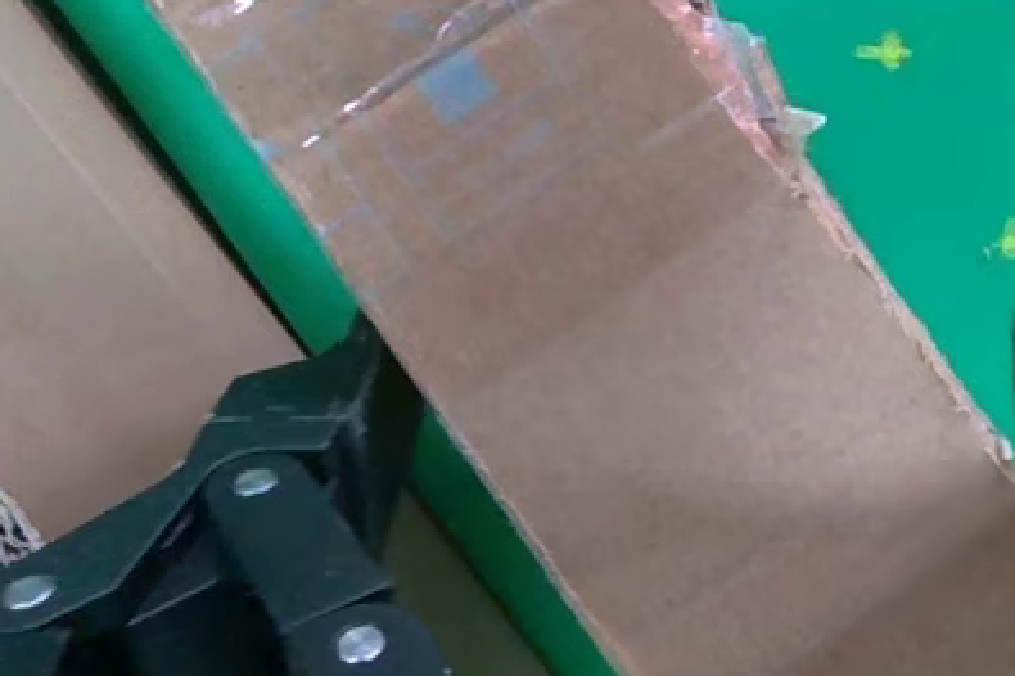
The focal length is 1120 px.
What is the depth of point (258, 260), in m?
0.350
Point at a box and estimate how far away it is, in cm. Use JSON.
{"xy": [587, 206], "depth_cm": 12.4}
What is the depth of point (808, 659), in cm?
12.4
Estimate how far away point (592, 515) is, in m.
0.124
